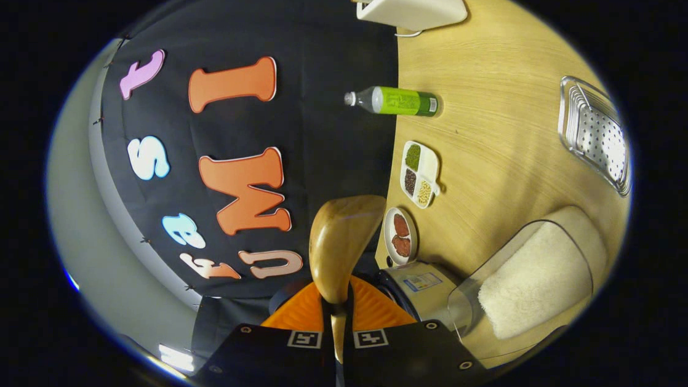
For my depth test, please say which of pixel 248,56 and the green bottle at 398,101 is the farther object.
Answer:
pixel 248,56
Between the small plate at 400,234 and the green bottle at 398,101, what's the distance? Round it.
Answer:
0.47 metres
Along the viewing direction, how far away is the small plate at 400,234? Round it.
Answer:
0.63 metres
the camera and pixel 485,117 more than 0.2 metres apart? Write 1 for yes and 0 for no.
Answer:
1
